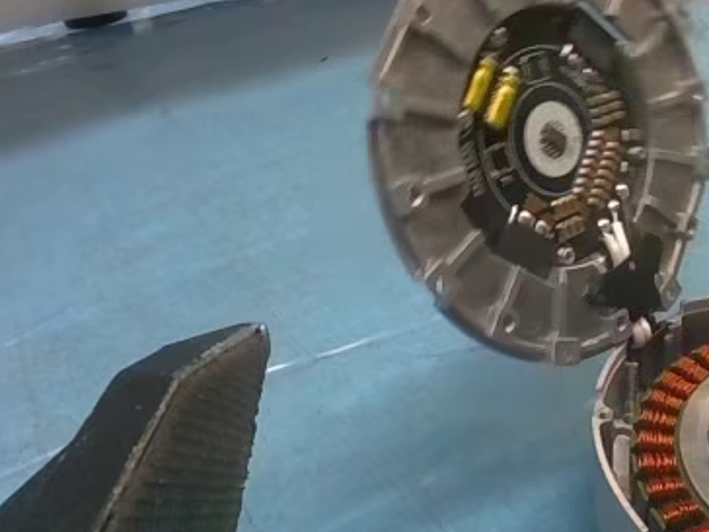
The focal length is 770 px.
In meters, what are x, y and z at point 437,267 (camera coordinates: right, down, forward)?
(0.015, 0.001, 0.138)

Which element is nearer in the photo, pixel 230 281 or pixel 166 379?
pixel 166 379

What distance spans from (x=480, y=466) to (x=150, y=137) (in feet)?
0.947

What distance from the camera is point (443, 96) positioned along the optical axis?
0.460 feet

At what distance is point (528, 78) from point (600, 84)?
0.020m

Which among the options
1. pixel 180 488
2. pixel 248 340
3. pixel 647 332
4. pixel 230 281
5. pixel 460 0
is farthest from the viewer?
pixel 230 281

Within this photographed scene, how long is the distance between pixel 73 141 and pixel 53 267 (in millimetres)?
135

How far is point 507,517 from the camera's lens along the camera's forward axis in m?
0.168

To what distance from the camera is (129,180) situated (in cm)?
36.8

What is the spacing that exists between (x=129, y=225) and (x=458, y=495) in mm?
204

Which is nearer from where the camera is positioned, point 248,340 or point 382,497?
point 248,340

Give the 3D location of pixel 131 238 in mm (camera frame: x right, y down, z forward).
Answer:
(-88, -10, 318)

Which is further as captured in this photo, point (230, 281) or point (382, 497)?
point (230, 281)

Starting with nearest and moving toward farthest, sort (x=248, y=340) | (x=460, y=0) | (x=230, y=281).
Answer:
1. (x=248, y=340)
2. (x=460, y=0)
3. (x=230, y=281)

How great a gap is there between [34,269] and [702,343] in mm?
247

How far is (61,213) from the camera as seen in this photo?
0.349m

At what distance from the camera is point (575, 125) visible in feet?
0.524

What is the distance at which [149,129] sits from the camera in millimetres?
419

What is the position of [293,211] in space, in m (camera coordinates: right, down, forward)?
(-0.024, -0.022, 0.314)

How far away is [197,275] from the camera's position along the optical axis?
284mm

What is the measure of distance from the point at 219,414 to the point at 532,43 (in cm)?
10.2

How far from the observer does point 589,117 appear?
6.36 inches

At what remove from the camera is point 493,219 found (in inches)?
5.86
